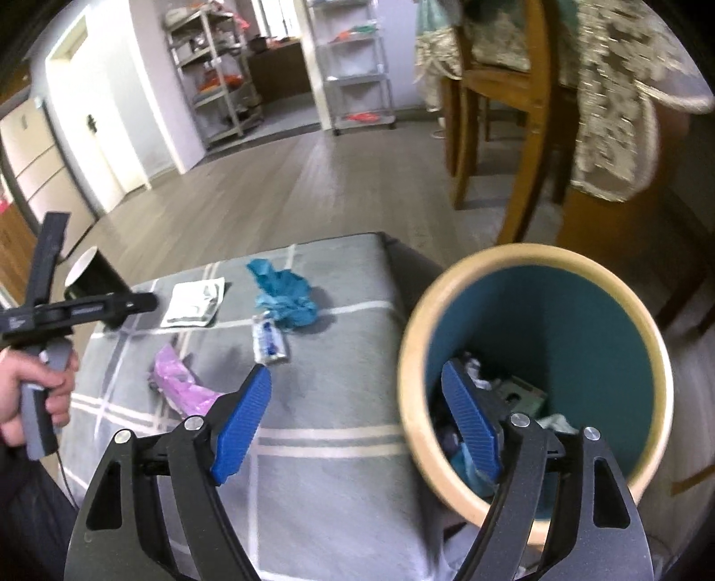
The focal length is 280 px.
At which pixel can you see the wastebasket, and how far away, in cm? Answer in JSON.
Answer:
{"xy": [536, 259], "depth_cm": 22.8}

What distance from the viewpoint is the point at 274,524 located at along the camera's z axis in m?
0.15

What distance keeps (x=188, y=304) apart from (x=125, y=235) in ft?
5.07

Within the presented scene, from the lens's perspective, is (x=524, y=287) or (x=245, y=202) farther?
(x=245, y=202)

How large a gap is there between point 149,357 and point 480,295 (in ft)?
1.28

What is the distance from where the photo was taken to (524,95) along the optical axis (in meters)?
0.26

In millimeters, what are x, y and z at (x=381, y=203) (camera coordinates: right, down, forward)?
(70, -277, 795)

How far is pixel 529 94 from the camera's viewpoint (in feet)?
0.81

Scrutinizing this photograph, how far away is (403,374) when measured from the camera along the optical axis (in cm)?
17.8

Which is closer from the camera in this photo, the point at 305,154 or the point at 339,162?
the point at 339,162

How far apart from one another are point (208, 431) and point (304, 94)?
357.4 cm

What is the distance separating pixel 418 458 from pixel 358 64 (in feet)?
5.54

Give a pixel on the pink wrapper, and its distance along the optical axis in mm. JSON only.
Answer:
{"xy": [178, 381], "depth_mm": 213}

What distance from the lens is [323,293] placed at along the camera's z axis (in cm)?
28.0

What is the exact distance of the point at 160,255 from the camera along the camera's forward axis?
2.919 ft

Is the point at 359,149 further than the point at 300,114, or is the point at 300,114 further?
the point at 300,114

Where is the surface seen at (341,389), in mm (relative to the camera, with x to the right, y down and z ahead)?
(-13, 75, 211)

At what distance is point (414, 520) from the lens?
0.14m

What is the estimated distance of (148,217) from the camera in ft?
4.04
